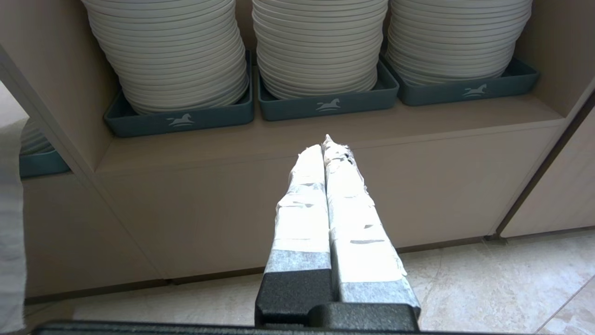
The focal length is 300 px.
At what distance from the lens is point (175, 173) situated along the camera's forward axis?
1.576 feet

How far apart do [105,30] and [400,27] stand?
483 millimetres

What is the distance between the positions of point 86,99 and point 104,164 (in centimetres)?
10.6

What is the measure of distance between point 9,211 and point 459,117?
755mm

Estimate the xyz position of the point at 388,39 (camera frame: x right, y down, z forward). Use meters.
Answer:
(0.174, -0.254, 0.587)

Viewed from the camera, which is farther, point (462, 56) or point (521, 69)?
point (521, 69)

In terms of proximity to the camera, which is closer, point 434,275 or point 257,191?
point 257,191

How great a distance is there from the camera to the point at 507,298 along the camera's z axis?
0.672 metres

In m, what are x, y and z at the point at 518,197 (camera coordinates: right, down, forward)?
(0.479, 0.065, 0.651)

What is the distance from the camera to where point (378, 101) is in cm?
53.5

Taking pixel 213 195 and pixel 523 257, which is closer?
pixel 213 195

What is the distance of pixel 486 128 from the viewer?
50.2 centimetres

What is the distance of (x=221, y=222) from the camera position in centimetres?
57.8

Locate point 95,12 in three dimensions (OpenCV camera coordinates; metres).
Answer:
(-0.294, -0.221, 0.418)

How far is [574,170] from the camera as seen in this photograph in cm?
59.8

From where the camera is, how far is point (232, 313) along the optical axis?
0.680m

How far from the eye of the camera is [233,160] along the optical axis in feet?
1.570

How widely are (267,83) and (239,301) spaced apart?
0.499 m

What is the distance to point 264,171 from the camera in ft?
1.646

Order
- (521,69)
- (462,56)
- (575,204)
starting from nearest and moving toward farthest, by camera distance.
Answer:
(462,56), (521,69), (575,204)

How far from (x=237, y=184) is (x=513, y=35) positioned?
53.6 centimetres

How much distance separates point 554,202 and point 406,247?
34.4cm

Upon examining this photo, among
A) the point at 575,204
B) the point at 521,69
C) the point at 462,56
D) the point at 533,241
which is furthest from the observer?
the point at 533,241
